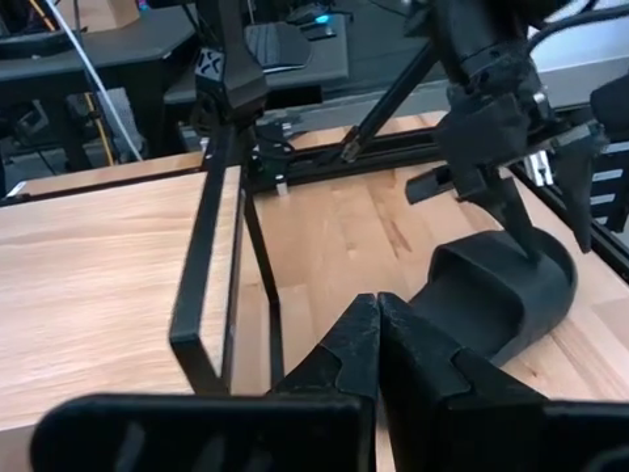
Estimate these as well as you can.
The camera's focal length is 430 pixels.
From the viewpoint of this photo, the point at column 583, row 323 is 336mm away.
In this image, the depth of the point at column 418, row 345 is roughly 74mm.
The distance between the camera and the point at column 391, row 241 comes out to 459mm.
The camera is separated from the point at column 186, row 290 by 159mm.
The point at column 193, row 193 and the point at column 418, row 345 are 243mm apart.
